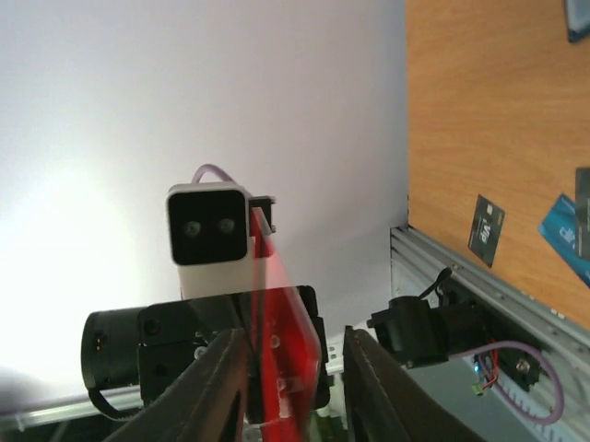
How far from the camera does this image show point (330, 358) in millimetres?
477

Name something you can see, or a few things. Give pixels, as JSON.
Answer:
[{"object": "glossy translucent red card", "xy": [277, 359]}]

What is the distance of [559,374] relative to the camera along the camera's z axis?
379 millimetres

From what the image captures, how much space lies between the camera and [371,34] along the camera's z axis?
668mm

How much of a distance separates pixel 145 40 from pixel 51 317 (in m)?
0.560

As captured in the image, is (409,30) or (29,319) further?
(29,319)

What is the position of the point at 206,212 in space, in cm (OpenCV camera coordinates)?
(-4.6, -0.3, 19.4)

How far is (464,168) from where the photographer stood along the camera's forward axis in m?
0.500

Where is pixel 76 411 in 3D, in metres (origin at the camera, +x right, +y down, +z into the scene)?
(-0.454, 0.407, 0.756)

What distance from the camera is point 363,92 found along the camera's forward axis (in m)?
0.694

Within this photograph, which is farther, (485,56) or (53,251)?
(53,251)

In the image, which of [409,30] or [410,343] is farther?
[409,30]

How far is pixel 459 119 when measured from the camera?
0.494 meters

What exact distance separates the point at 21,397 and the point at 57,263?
317mm

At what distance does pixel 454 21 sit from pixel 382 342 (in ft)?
1.416

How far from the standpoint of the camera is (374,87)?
2.277 ft

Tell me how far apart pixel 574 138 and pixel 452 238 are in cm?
25.1

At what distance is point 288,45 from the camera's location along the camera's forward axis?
0.655 m
